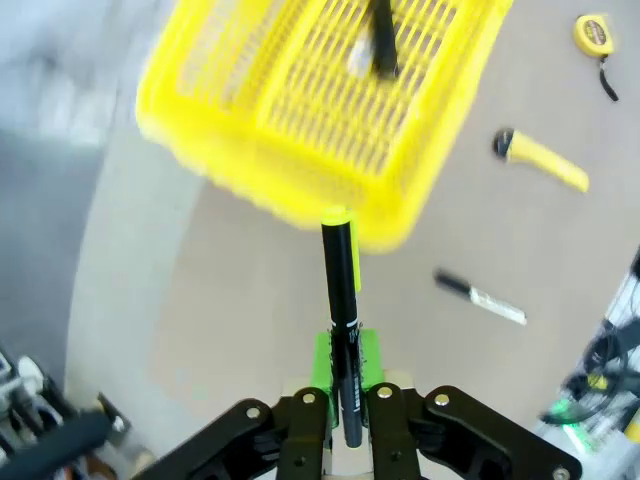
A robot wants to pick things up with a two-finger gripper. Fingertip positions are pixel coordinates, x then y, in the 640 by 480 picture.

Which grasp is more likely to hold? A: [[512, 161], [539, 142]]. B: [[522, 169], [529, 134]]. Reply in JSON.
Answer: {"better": "B", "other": "finger_hits_object"}

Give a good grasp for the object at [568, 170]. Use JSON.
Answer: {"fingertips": [[539, 176], [546, 144]]}

